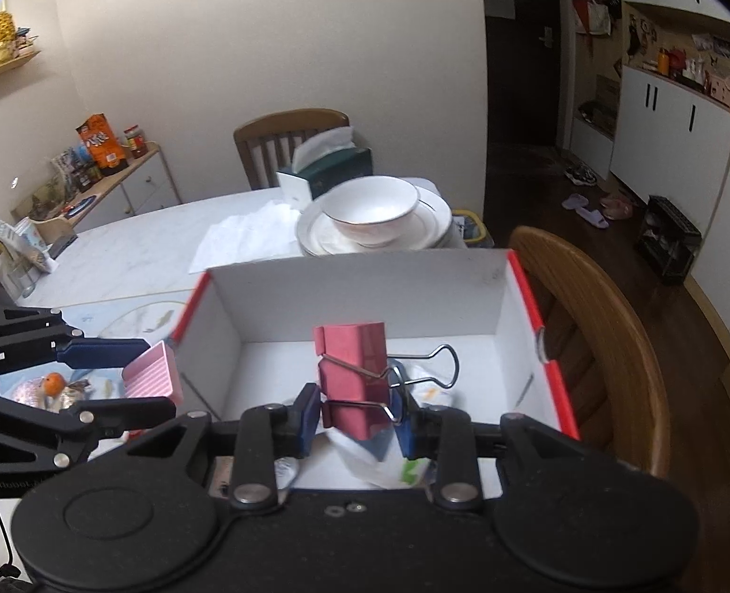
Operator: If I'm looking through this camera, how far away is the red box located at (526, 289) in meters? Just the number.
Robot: 0.247
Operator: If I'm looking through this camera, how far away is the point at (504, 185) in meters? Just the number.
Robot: 2.166
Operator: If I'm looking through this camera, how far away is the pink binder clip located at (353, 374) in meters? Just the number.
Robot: 0.141
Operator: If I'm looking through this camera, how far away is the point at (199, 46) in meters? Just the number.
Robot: 0.939
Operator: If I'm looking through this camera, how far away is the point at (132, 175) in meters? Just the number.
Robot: 1.043
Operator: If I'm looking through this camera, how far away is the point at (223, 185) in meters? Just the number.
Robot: 1.353
